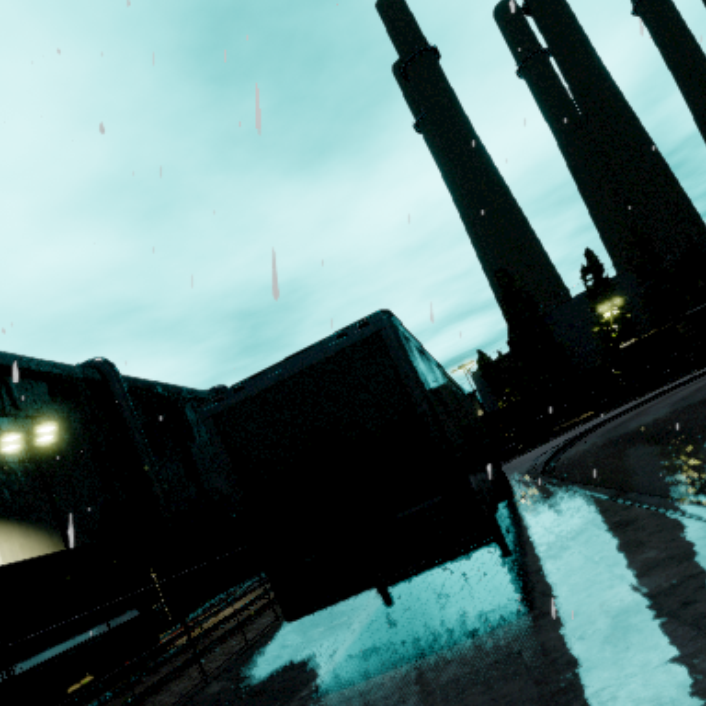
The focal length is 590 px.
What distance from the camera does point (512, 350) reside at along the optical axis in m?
70.5

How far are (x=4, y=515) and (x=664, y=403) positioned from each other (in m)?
34.0

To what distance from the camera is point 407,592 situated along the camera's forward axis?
10184 millimetres

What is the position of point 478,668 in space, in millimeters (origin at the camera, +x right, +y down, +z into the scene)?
(1165, 2922, 5091)

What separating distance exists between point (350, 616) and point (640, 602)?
9365mm

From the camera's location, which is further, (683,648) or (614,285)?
(614,285)

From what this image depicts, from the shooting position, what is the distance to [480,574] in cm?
896

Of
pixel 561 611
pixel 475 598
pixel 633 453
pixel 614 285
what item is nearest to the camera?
pixel 561 611

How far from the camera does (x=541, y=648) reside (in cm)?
490

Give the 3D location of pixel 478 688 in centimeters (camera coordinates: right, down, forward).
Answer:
(107, 285, 464)

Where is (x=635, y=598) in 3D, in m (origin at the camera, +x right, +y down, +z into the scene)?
(2.59, 2.27, 5.07)

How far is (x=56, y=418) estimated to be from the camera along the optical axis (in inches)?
1273

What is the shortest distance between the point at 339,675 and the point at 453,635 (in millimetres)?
1584

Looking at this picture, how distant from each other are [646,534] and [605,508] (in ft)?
9.19

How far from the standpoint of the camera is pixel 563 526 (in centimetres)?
976

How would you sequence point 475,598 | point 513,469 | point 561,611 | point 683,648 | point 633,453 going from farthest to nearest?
point 513,469 → point 633,453 → point 475,598 → point 561,611 → point 683,648

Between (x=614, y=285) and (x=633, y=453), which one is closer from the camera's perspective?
(x=633, y=453)

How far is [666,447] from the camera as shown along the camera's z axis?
15.5 metres

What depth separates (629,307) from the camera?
67.1 m

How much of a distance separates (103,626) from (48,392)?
19574 millimetres

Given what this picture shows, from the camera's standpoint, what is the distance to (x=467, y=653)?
221 inches

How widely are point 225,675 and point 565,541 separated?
7.34 meters
